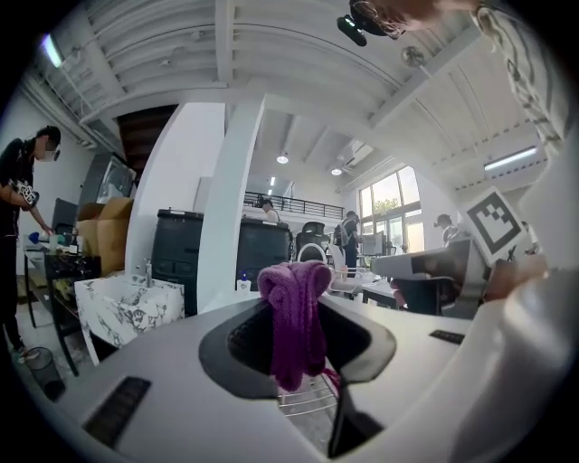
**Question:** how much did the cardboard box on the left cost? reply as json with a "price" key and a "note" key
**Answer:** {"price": null, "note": "can't tell from the photo"}

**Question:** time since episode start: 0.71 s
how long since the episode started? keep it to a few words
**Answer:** 0.71 s

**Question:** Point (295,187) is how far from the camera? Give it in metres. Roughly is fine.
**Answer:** 6.6 m

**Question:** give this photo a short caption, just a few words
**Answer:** purple cloth held up in a busy workshop

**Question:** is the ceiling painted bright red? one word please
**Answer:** no

